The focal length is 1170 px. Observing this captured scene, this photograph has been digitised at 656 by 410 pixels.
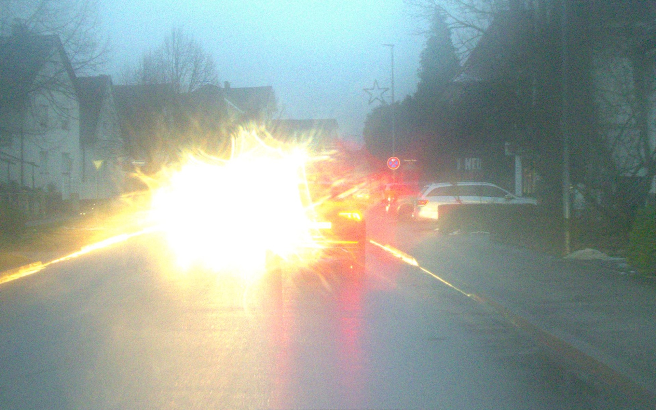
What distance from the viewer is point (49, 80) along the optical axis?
105ft

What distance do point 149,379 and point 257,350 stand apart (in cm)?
165

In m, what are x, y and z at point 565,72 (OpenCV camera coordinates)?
(4.77, -2.53, 23.30)

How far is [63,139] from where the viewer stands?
7171cm

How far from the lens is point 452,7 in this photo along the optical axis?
53.9 m

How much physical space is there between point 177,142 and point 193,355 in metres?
55.1

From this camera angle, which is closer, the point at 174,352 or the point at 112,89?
the point at 174,352

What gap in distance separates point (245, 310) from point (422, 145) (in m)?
42.4

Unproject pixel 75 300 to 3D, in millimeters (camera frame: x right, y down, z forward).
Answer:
(-3460, 1374, 16199)

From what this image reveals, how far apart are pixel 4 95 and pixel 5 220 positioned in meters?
3.39

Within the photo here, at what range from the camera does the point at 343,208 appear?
2006 centimetres

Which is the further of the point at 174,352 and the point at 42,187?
the point at 42,187

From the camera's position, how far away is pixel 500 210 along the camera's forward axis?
34.1 meters

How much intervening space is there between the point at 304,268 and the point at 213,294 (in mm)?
3701

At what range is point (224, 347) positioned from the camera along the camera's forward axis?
439 inches

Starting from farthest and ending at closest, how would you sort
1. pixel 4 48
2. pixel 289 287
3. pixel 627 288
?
1. pixel 4 48
2. pixel 289 287
3. pixel 627 288

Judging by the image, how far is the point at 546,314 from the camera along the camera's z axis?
43.0ft

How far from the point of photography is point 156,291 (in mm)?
17373

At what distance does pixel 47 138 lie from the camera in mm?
68978

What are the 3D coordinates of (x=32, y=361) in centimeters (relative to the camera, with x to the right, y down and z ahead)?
(-260, 142, 1038)

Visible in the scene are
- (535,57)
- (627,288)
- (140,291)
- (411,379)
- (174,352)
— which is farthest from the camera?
(535,57)

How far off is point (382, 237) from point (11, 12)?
13790 mm

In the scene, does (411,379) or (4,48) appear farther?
(4,48)
